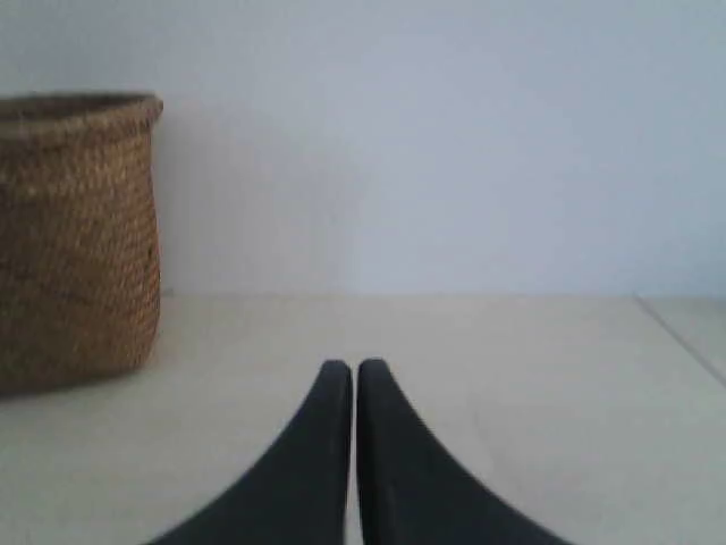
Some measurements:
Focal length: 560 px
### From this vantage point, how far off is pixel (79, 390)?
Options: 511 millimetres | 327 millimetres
511 millimetres

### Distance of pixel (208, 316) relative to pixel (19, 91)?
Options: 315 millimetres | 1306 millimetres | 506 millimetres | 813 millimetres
315 millimetres

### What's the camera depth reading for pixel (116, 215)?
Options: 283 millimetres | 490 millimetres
490 millimetres

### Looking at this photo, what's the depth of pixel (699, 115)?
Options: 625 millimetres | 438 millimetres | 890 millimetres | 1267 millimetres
625 millimetres

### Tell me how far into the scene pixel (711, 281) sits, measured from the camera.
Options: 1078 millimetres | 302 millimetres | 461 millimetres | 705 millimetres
705 millimetres

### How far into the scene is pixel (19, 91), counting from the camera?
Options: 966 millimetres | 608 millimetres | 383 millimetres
608 millimetres

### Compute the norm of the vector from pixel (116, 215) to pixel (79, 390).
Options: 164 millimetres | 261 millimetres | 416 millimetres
164 millimetres

